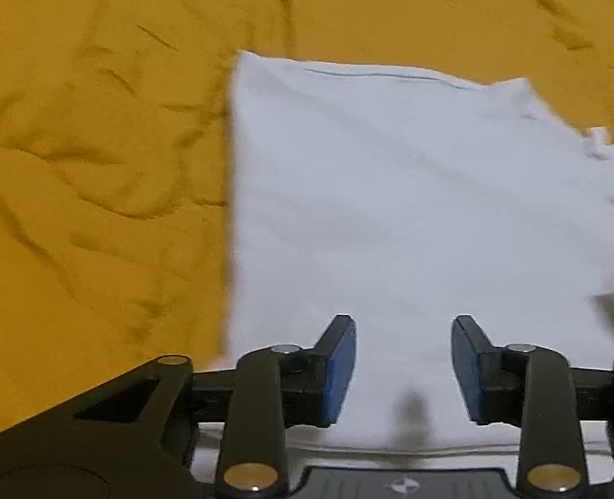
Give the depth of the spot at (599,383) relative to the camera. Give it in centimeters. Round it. ~9 centimeters
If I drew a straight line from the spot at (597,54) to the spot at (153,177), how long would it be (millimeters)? ~469 millimeters
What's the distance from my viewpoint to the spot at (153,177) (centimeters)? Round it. ~22 centimeters
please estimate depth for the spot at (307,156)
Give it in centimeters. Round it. ~24 centimeters
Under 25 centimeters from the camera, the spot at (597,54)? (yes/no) no
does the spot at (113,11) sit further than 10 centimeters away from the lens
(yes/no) yes
